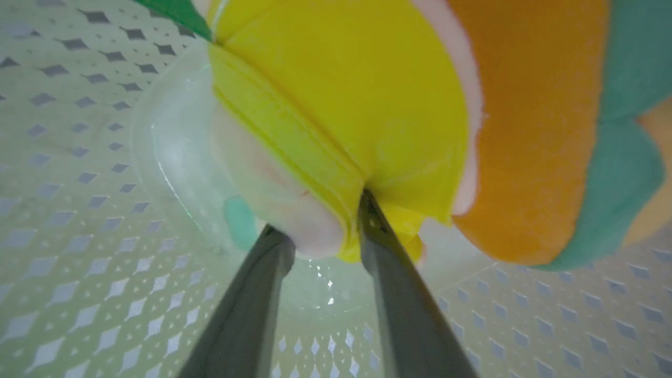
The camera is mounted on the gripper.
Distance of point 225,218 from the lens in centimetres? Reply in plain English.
16 centimetres.
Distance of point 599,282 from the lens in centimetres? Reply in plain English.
11 centimetres.
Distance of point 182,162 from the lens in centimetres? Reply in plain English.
15 centimetres.
